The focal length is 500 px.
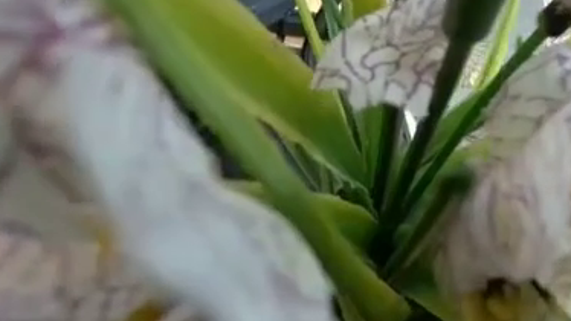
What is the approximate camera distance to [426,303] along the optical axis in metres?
0.07

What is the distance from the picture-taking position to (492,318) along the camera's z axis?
58mm

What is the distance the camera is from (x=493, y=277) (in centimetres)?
6.6

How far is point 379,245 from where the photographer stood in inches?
3.74

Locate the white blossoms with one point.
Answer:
(519, 226)

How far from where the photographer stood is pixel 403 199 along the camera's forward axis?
0.309ft

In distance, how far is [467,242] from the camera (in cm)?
7.0
